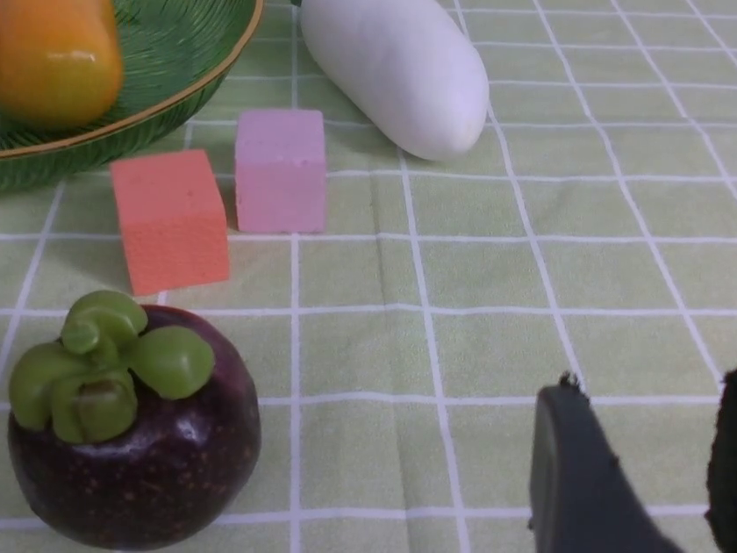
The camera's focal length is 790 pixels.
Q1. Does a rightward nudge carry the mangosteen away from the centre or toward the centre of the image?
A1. toward the centre

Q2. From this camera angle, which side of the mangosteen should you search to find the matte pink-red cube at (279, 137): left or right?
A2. right

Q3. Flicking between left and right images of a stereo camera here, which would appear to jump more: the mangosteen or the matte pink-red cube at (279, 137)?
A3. the mangosteen

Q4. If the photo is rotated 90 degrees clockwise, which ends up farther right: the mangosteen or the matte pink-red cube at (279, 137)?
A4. the matte pink-red cube

